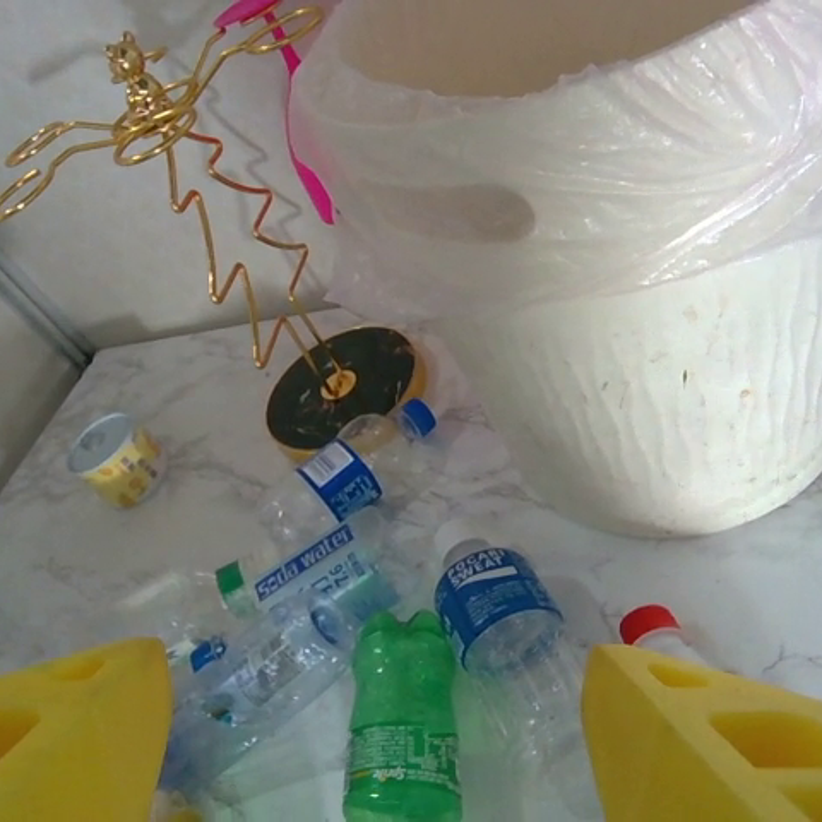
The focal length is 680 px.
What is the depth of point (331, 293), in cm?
36.8
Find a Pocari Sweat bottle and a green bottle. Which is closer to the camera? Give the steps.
Pocari Sweat bottle: pixel (370, 463), depth ≈ 52.1 cm
Green bottle: pixel (401, 761), depth ≈ 33.3 cm
Compare the depths: 33.3 < 52.1
Closer: green bottle
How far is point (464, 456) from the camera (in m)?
0.524
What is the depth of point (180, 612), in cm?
47.2
